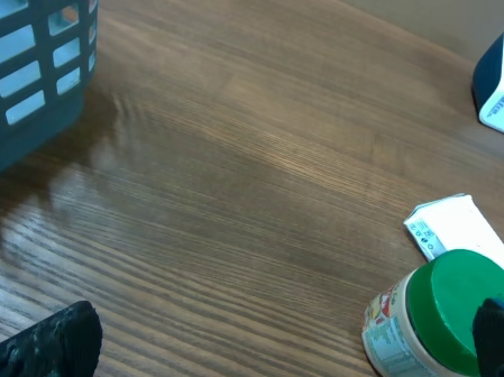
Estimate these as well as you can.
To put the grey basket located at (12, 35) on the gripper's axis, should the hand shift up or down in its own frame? up
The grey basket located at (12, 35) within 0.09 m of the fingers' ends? no
